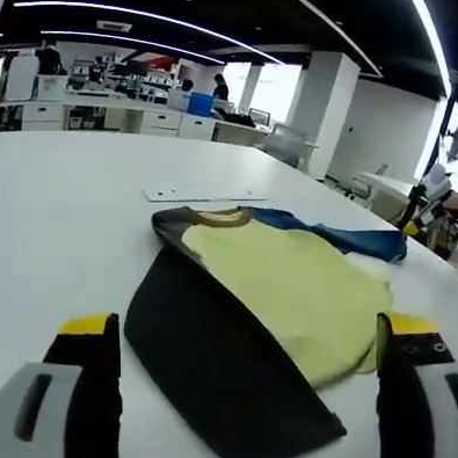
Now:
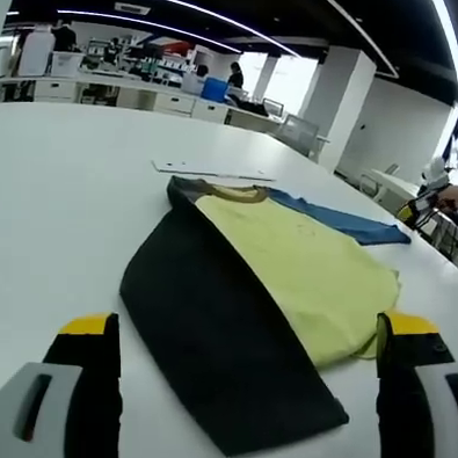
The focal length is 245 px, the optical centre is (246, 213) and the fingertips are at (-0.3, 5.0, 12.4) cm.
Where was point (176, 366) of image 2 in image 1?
[180, 392]
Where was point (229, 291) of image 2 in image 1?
[221, 323]
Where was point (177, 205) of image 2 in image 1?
[169, 240]
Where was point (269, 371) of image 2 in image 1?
[267, 393]
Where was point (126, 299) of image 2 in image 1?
[128, 333]
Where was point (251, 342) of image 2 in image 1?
[247, 368]
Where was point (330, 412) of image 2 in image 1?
[328, 427]
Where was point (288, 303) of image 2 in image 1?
[278, 328]
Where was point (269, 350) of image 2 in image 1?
[265, 375]
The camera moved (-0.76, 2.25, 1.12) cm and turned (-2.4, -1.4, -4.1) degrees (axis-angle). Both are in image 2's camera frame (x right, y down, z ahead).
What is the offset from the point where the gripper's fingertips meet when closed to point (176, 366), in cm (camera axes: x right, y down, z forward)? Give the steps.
Match in image 1: (180, 392)
Lens distortion: too large to triangulate
Estimated depth ≈ 13.4 cm
Right of the camera ≈ -4.6 cm
Down from the camera ≈ 10.1 cm
From the fingertips = (right, down, depth) - fingertips = (-4.6, 10.1, 13.4) - (-0.3, 5.0, 12.4) = (-4.3, 5.1, 1.0) cm
Would closing now pinch that exact spot? no
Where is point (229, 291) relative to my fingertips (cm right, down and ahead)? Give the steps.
Match in image 1: (221, 323)
Lens distortion: too large to triangulate
Estimated depth ≈ 19.6 cm
Right of the camera ≈ -1.4 cm
Down from the camera ≈ 6.5 cm
From the fingertips = (right, down, depth) - fingertips = (-1.4, 6.5, 19.6) - (-0.3, 5.0, 12.4) = (-1.1, 1.5, 7.2) cm
Would closing now pinch that exact spot? no
